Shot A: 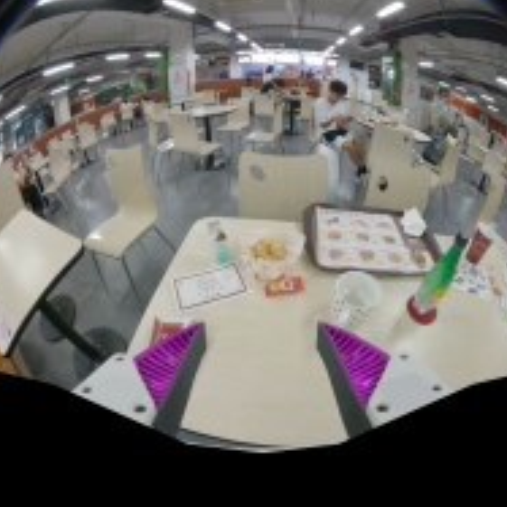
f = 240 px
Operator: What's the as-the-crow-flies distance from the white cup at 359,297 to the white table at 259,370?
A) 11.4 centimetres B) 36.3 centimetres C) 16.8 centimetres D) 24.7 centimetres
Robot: D) 24.7 centimetres
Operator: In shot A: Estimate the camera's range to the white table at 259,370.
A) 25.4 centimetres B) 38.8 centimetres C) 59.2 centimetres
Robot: B) 38.8 centimetres
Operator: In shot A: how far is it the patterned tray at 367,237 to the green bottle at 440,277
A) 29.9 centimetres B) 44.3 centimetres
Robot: A) 29.9 centimetres
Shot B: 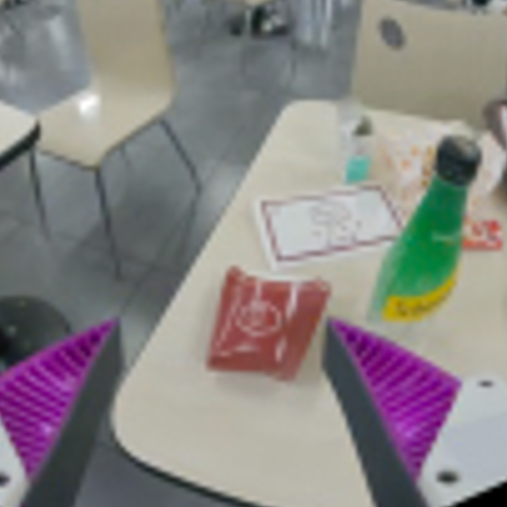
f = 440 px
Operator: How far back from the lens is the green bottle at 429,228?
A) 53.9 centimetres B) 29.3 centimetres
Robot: B) 29.3 centimetres
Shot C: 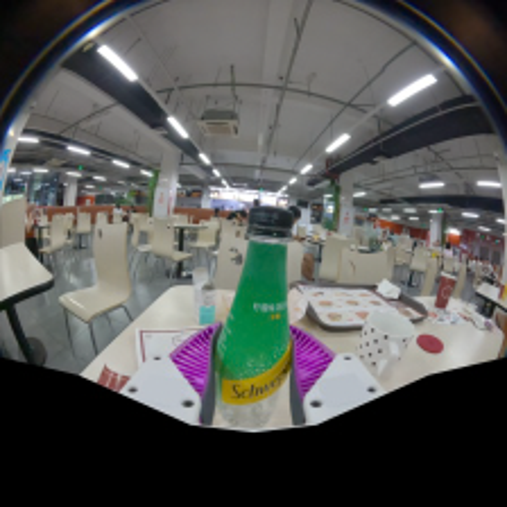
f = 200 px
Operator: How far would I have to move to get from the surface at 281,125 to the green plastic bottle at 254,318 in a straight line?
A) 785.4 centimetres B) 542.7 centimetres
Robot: B) 542.7 centimetres
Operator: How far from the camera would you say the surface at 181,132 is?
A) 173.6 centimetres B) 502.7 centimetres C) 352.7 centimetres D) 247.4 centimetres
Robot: C) 352.7 centimetres
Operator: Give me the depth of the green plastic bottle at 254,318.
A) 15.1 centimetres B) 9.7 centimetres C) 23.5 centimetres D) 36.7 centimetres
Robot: B) 9.7 centimetres
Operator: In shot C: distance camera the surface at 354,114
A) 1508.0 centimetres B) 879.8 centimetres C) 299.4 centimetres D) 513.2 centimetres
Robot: C) 299.4 centimetres
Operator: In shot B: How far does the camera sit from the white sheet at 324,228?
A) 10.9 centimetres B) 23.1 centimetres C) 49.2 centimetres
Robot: C) 49.2 centimetres
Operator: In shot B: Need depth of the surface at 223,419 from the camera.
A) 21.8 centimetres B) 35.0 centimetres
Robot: B) 35.0 centimetres
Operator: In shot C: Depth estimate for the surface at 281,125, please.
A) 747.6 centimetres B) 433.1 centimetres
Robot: B) 433.1 centimetres
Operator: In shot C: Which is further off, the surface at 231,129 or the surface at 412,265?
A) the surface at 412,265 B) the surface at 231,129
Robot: B) the surface at 231,129
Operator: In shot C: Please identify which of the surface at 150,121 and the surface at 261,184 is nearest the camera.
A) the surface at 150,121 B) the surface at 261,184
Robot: A) the surface at 150,121
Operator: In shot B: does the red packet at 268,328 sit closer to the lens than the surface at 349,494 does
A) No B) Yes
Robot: A) No
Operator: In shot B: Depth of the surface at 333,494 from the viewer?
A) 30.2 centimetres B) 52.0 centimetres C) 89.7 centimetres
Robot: A) 30.2 centimetres
